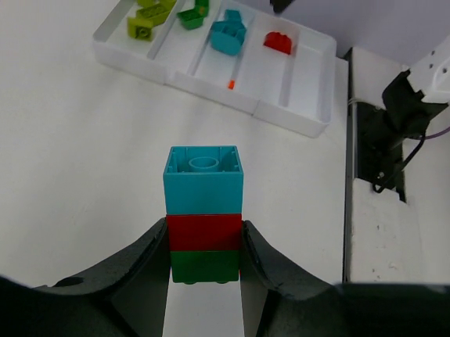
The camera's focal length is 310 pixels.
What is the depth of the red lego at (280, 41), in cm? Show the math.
Real size ~ 5.9 cm
Opposite edges: (265, 36), (291, 46)
Size in pixels = sqrt((291 - 265)**2 + (46 - 36)**2) = 28 px
Distance = focal length * real size / size in pixels = 310 * 5.9 / 28 = 65.3 cm
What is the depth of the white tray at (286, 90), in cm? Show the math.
Real size ~ 44.7 cm
Opposite edges: (111, 12), (333, 91)
Size in pixels = sqrt((333 - 111)**2 + (91 - 12)**2) = 236 px
Distance = focal length * real size / size in pixels = 310 * 44.7 / 236 = 58.7 cm
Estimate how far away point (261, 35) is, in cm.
67.1
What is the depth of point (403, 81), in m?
0.48
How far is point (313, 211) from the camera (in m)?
0.50
